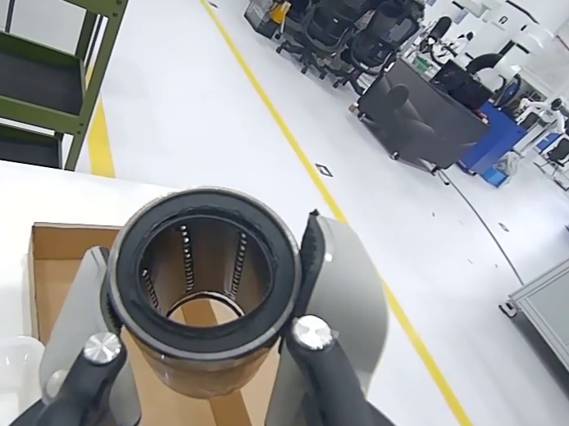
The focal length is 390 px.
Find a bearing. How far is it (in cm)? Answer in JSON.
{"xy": [203, 357], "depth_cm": 9.5}
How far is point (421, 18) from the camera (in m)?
3.639
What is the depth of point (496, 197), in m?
3.988
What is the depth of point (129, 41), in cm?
241.9
